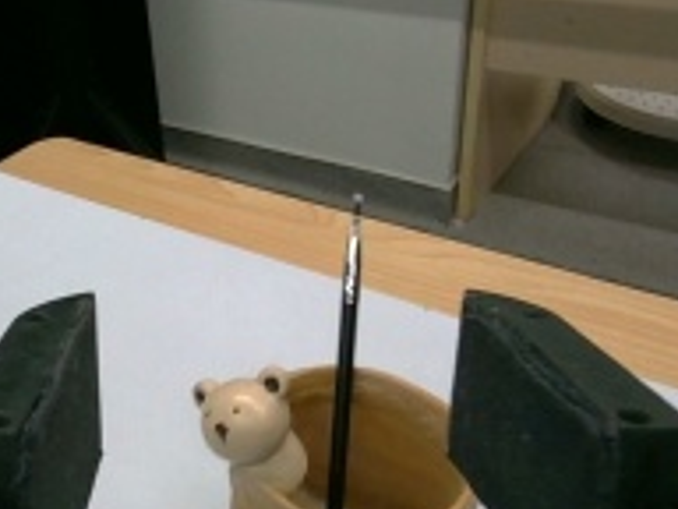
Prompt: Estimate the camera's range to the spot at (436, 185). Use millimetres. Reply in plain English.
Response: The spot at (436, 185) has a depth from the camera of 1625 millimetres.

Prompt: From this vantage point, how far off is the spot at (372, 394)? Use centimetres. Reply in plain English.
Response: From the viewpoint of this photo, the spot at (372, 394) is 26.8 centimetres away.

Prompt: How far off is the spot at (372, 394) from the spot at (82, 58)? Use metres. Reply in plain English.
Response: The Euclidean distance from the spot at (82, 58) to the spot at (372, 394) measures 1.348 metres.

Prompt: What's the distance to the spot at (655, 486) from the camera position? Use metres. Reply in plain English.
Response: In camera coordinates, the spot at (655, 486) has a depth of 0.074 metres.

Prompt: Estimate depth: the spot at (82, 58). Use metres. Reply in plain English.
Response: The depth of the spot at (82, 58) is 1.443 metres.

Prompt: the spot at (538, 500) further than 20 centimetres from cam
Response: no

